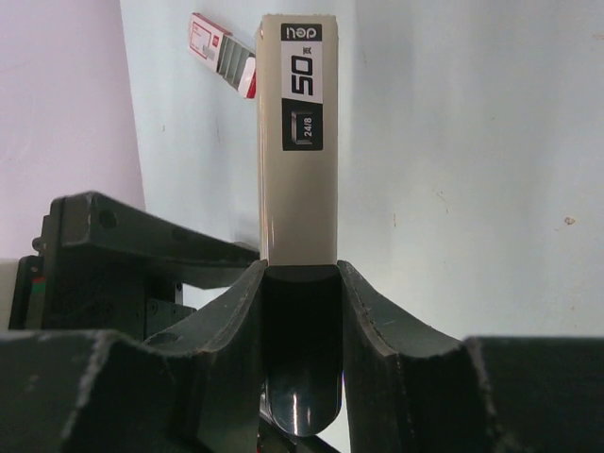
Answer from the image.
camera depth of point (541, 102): 18.7 centimeters.
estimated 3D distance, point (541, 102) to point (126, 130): 60.6 centimeters.
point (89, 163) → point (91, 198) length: 51.5 centimeters.
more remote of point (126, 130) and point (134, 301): Point (126, 130).
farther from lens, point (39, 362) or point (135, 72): Point (135, 72).
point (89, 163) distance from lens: 58.3 centimeters.
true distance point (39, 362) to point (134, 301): 15.0 centimeters.
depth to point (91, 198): 14.8 centimeters.
